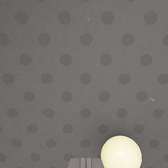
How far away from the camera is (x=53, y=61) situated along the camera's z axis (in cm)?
21.0

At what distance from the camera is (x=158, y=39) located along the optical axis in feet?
0.66

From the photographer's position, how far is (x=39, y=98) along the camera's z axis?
22.4 cm

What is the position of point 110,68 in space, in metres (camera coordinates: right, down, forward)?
(0.026, -0.016, 0.212)

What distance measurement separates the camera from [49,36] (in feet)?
0.66

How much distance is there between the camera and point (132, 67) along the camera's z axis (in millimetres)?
212

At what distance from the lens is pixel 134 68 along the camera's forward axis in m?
0.21

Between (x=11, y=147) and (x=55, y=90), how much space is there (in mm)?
91

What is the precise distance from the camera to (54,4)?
19.0cm

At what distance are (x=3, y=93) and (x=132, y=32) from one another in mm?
145

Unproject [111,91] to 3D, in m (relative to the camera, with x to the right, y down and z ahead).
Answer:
(0.029, 0.008, 0.221)

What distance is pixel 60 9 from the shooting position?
0.19 m

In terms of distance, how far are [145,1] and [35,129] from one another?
0.17 metres

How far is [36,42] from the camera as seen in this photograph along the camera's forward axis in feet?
0.67

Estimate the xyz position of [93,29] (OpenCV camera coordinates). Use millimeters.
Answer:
(9, -51, 198)

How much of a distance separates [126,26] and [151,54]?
38 millimetres
